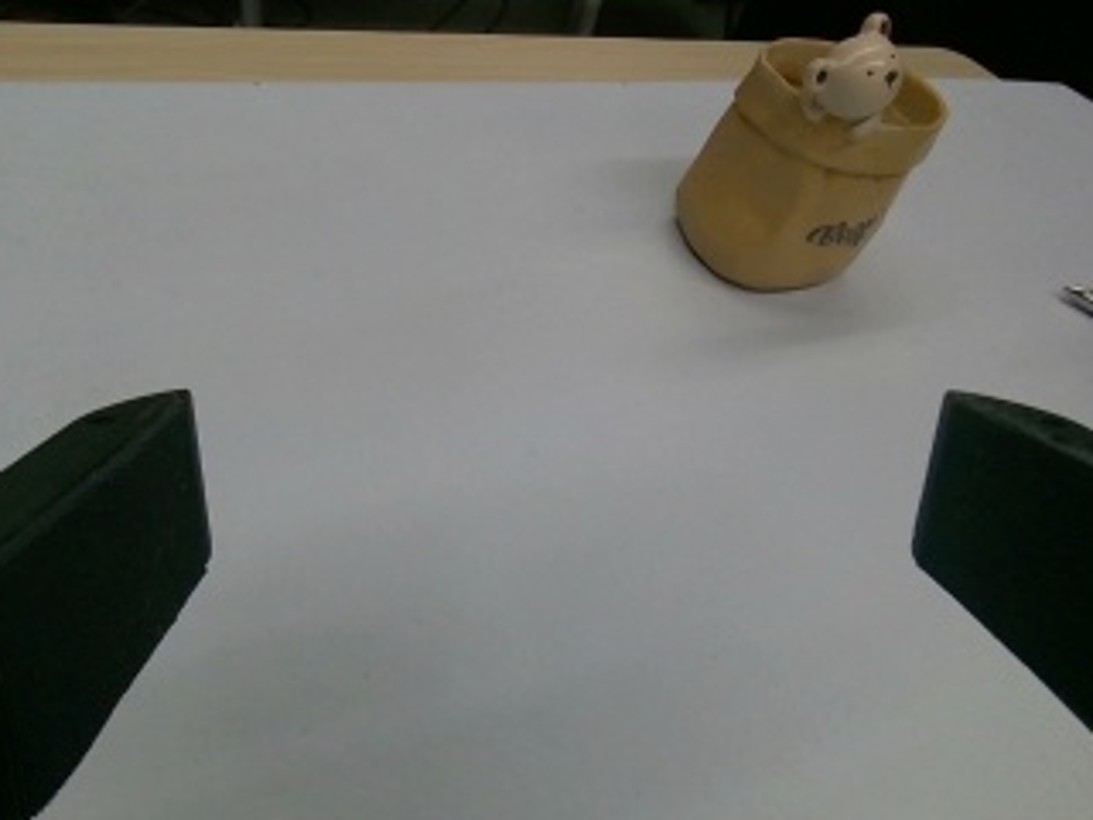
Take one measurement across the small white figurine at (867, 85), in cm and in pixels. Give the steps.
Actual span ≈ 2.6 cm
Edge pixels: (837, 46), (885, 108)
Span in pixels = √((885 - 837)² + (108 - 46)²) = 78 px
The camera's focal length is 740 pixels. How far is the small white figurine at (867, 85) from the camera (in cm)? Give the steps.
Distance = focal length × actual span / span in pixels = 740 × 2.6 / 78 = 24.7 cm
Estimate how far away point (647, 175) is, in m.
0.356
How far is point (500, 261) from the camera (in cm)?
29.1
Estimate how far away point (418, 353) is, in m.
0.250
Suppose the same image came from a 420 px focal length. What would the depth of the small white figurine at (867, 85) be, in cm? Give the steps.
Distance = focal length × actual span / span in pixels = 420 × 2.6 / 78 = 14.0 cm
